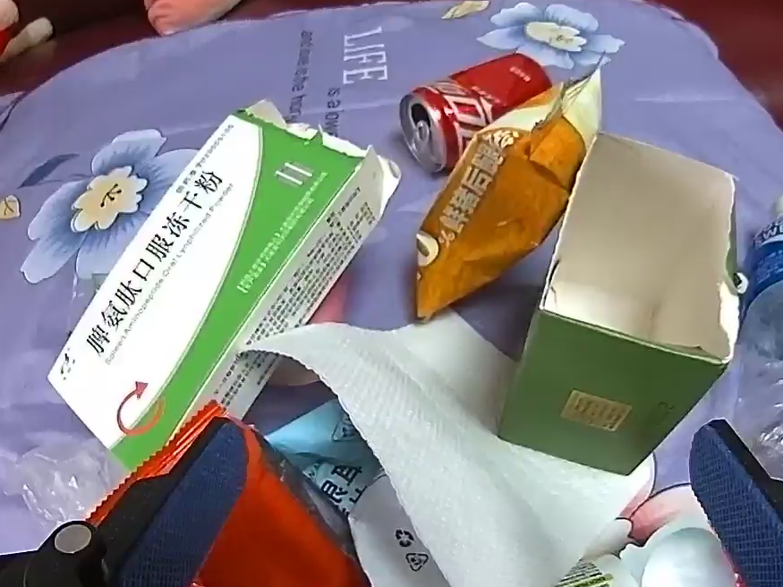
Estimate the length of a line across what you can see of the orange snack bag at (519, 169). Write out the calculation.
Real size ≈ 12.7 cm
Edge pixels: (435, 314), (572, 81)
Size in the image = √((572 − 435)² + (314 − 81)²) = 270 px
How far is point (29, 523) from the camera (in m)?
0.191
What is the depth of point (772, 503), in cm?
7.4
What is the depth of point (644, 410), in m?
0.180
